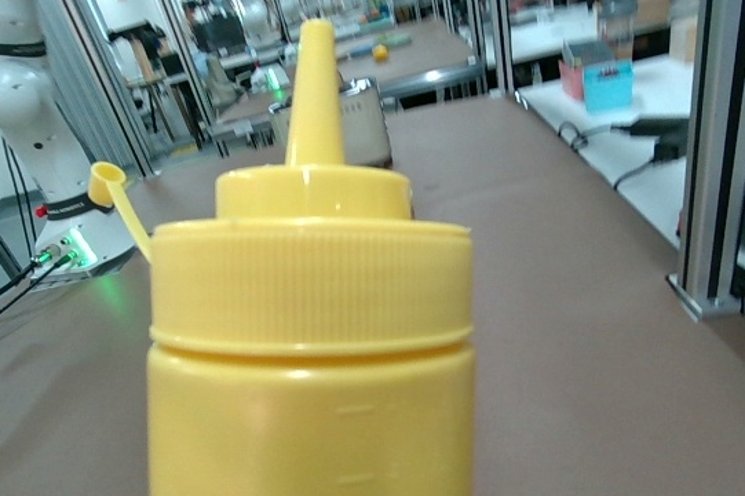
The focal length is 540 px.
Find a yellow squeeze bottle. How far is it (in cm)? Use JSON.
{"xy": [313, 354], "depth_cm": 7.1}
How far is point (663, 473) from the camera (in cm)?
40.9
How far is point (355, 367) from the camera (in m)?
0.073
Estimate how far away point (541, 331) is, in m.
0.589
